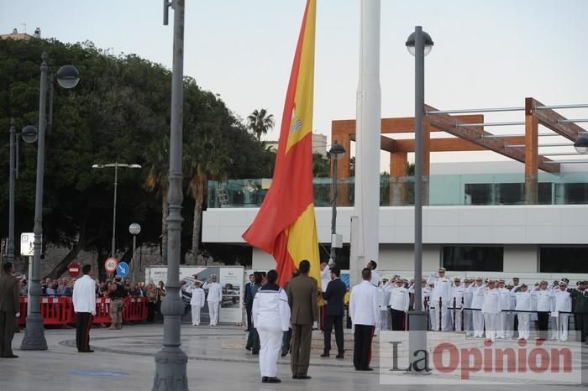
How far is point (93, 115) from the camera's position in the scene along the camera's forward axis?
60125 mm

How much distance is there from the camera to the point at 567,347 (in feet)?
92.9

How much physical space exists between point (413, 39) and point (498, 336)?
15.6 m

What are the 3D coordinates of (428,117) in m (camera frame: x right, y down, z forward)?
(5.65, -3.25, 42.00)

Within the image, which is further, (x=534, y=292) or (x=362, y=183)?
(x=534, y=292)

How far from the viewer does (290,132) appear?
2275cm

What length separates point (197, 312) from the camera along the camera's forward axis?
41.0 metres

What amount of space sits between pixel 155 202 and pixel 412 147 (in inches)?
789

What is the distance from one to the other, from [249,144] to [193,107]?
255 inches

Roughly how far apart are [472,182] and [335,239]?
457 inches

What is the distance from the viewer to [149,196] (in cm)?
6316

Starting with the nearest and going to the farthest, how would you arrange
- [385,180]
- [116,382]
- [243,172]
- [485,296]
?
[116,382]
[485,296]
[385,180]
[243,172]

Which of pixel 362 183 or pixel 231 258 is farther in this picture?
pixel 231 258

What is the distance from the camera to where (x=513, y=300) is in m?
33.7

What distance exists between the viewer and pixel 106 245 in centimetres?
6731

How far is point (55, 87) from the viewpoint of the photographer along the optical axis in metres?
59.6

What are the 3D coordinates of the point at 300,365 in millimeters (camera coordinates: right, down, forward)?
(109, 2955, 17422)

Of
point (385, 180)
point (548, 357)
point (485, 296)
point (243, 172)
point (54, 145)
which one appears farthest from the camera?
point (243, 172)

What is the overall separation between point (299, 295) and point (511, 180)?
27.3 m

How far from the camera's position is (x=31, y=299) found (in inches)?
887

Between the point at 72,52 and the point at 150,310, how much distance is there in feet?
83.0

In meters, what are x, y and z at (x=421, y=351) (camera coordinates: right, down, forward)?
(2.35, 2.89, 18.52)

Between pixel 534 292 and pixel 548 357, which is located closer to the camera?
pixel 548 357
